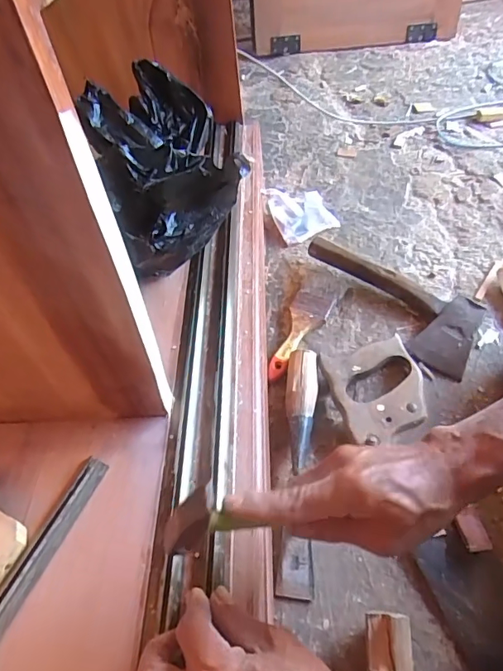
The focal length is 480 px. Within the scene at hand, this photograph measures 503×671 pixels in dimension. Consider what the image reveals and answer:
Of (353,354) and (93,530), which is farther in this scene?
(353,354)

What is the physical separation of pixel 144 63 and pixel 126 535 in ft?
2.005

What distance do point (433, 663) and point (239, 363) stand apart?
0.323 metres

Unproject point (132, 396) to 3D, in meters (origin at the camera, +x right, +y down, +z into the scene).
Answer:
(-0.111, 0.056, 0.456)

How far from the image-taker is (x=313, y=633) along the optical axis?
1.566ft

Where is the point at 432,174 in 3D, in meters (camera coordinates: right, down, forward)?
(0.352, -0.315, 0.922)

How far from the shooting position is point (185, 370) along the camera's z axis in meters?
0.524

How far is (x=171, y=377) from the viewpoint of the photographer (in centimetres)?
51.7

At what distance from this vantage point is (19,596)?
1.276 ft

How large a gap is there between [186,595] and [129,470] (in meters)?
0.116

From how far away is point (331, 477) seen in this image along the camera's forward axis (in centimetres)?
34.2

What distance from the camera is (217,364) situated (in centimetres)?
52.7

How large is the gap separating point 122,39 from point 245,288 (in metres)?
0.473

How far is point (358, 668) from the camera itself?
1.503 ft

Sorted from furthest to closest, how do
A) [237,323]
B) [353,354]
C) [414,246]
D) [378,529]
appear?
[414,246], [353,354], [237,323], [378,529]

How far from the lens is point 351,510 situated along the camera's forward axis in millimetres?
333

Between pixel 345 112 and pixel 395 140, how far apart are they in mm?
166

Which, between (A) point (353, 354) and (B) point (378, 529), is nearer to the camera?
(B) point (378, 529)

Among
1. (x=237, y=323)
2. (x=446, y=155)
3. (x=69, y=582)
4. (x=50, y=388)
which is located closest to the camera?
(x=69, y=582)

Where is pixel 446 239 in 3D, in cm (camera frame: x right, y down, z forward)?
(33.1, -16.5, 81.3)

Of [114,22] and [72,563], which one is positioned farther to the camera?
[114,22]

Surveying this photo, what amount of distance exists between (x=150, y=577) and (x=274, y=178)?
760mm

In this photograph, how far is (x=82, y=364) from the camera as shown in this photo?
420mm
